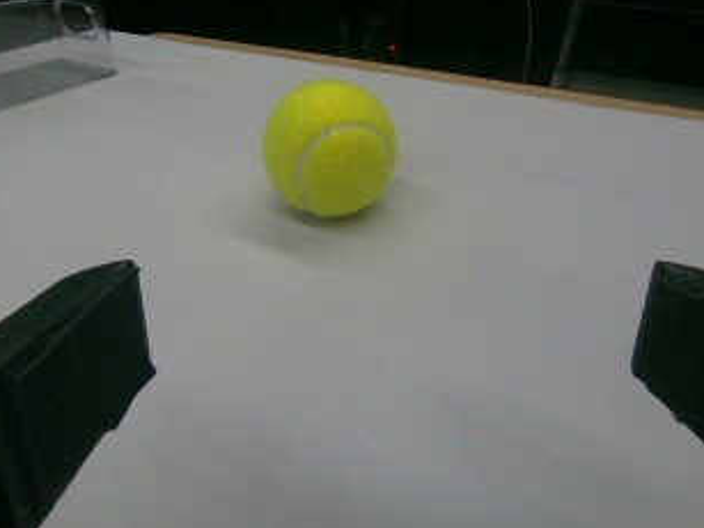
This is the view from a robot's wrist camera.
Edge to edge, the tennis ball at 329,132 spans 0.06m.
